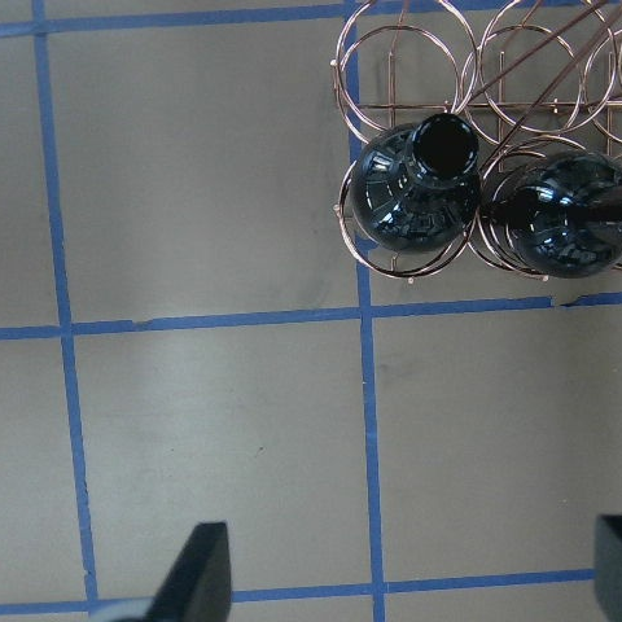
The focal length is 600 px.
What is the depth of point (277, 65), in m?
0.471
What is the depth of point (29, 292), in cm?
48.3
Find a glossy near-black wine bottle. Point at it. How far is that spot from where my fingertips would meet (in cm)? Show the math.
Where the fingertips would meet: at (408, 532), depth: about 16.0 cm
Glossy near-black wine bottle: at (539, 200), depth: about 32.2 cm
Ahead = object depth - fingertip depth = 32.2 - 16.0 = 16.2 cm
Right of the fingertips: about 8.1 cm
Down from the fingertips: about -11.8 cm
Straight-line distance = sqrt(ahead^2 + right^2 + down^2) = sqrt(16.2^2 + 8.1^2 + (-11.8)^2) = 21.6 cm
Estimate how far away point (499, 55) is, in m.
0.473
